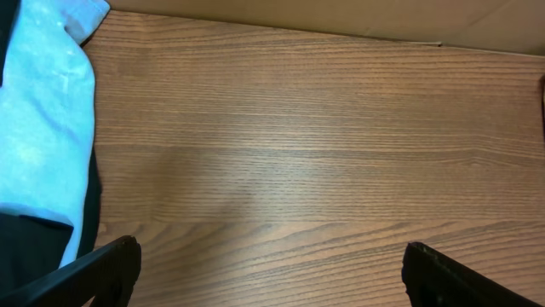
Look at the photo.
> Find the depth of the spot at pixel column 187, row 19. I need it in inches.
I'd estimate 13.9 inches.
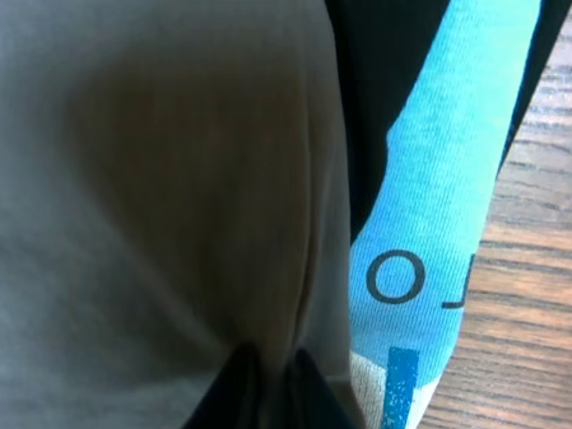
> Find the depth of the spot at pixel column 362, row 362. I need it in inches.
I'd estimate 4.2 inches.
